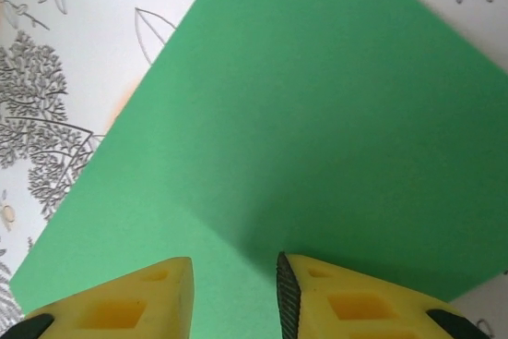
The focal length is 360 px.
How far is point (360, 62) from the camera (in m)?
0.083
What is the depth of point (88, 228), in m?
0.134
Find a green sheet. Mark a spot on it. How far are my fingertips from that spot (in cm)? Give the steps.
Where the fingertips would meet: pixel (237, 272), depth ≈ 9.3 cm
Green sheet: pixel (313, 116), depth ≈ 9.0 cm
Forward = object depth - fingertip depth = 9.0 - 9.3 = -0.3 cm
Right of the fingertips ≈ 1.9 cm
Down from the fingertips ≈ -4.0 cm
Distance = √(forward² + right² + down²) = √((-0.3)² + 1.9² + (-4.0)²) = 4.4 cm
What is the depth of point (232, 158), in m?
0.102
